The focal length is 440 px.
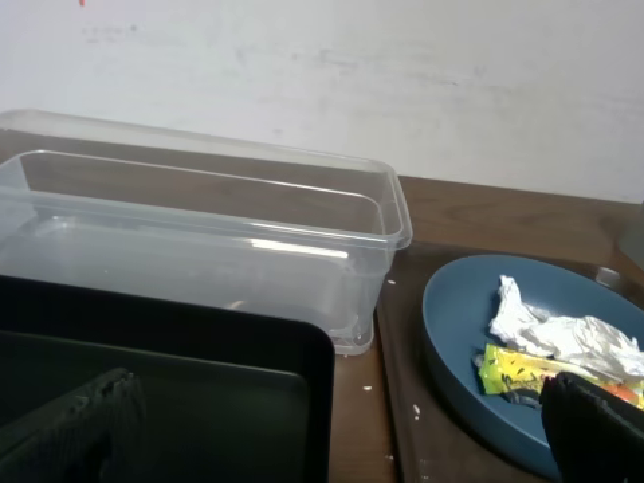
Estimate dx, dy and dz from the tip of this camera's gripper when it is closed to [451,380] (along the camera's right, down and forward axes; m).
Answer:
(0.077, 0.052, 0.171)

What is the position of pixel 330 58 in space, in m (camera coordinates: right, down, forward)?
(0.011, -0.229, 0.545)

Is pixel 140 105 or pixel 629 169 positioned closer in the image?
pixel 140 105

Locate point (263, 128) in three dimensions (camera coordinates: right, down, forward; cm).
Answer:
(-7.7, -15.2, 58.8)

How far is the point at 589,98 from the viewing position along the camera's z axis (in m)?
0.59

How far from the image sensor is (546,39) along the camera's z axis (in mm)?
545

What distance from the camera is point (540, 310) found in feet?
1.18

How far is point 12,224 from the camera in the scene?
0.28m

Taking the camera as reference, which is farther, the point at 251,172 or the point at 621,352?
the point at 251,172

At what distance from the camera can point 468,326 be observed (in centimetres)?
35.4

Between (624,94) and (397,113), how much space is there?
32.4 centimetres

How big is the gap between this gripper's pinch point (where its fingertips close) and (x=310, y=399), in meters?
0.20

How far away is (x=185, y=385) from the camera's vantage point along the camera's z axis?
0.28 metres

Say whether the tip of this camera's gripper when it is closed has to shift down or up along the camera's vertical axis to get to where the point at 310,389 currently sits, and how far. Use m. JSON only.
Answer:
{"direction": "down", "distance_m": 0.065}

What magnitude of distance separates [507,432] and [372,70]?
0.46 meters

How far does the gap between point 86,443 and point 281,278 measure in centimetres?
21.0

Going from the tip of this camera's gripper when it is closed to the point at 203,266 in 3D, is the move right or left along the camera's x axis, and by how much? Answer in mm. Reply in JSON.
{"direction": "left", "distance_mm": 81}

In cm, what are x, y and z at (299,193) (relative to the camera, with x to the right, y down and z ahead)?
(-2.0, -4.3, 39.9)

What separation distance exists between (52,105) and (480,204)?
1.869ft

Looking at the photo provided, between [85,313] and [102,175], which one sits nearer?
[85,313]

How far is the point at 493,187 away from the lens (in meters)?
0.65

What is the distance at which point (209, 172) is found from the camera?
39.1 cm

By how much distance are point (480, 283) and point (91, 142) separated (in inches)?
14.12

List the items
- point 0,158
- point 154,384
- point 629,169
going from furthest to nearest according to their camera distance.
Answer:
point 629,169 → point 0,158 → point 154,384

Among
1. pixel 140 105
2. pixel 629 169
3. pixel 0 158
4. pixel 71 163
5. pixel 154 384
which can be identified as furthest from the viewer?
pixel 629 169

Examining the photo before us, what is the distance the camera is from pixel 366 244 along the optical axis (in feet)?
0.91

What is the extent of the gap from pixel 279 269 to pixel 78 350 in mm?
145
